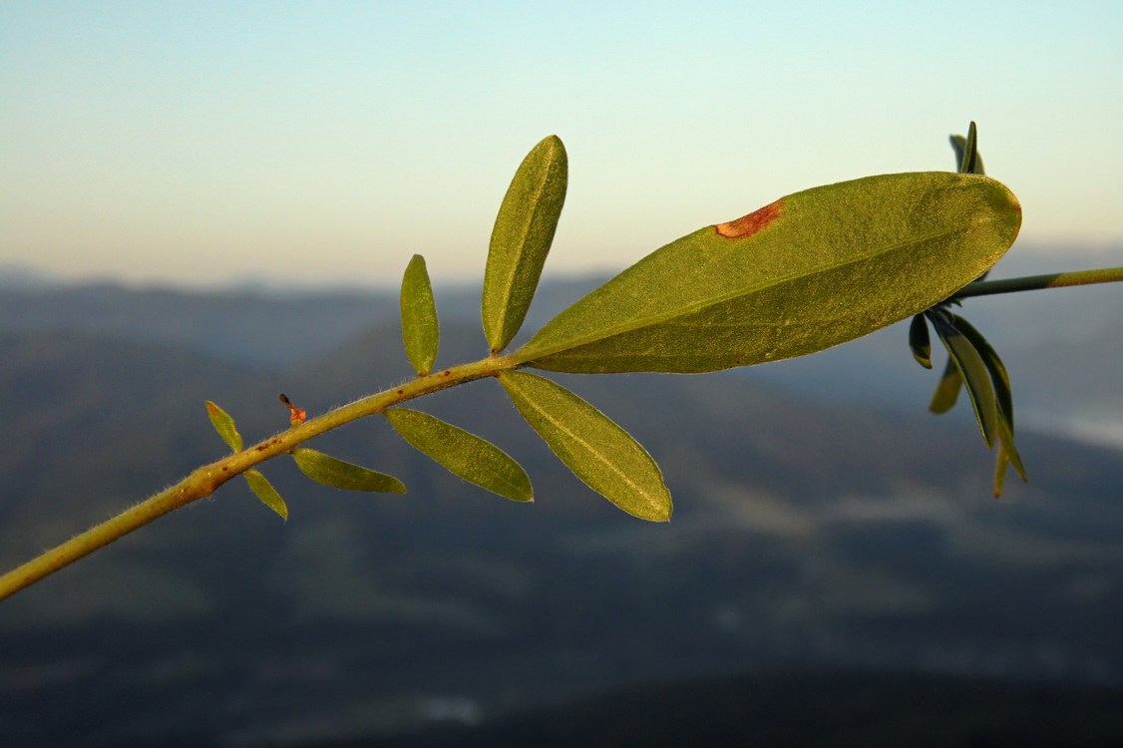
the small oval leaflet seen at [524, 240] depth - 0.087 meters.
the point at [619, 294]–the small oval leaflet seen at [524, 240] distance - 0.009 meters.
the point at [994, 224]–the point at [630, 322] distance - 0.023 meters.
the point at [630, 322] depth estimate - 0.082 meters.
